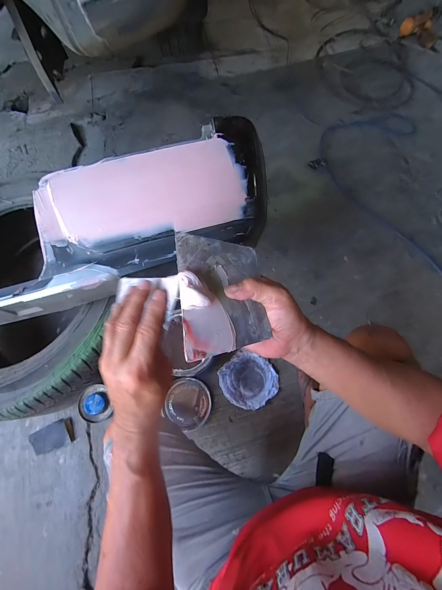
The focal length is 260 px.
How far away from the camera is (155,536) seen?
1.004ft

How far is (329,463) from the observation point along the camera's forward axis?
436mm

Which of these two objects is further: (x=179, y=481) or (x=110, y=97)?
(x=110, y=97)

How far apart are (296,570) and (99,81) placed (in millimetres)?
2031

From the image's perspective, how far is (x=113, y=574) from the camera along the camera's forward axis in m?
0.28

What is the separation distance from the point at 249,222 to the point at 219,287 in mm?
294

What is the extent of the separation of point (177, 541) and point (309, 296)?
749 millimetres

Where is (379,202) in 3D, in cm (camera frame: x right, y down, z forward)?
(66.7, -38.9, 110.4)

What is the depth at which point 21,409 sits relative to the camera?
613 millimetres

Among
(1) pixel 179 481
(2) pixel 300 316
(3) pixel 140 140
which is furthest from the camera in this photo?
(3) pixel 140 140

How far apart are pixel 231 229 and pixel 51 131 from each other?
1.27m

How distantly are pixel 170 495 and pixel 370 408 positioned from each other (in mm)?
389

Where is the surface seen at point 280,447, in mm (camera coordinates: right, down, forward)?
(185, 471, 809)

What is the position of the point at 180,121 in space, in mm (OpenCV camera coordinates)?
(-201, -860, 1302)

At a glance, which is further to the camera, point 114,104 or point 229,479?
point 114,104

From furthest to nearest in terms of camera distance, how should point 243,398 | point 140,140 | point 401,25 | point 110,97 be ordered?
point 401,25, point 110,97, point 140,140, point 243,398

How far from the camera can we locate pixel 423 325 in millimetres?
958

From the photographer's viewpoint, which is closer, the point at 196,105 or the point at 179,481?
the point at 179,481

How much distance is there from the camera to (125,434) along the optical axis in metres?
0.30

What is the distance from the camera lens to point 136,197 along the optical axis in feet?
1.66

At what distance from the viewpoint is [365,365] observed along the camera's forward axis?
31.5 centimetres

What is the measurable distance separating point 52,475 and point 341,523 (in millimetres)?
839

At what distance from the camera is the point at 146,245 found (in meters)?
0.52
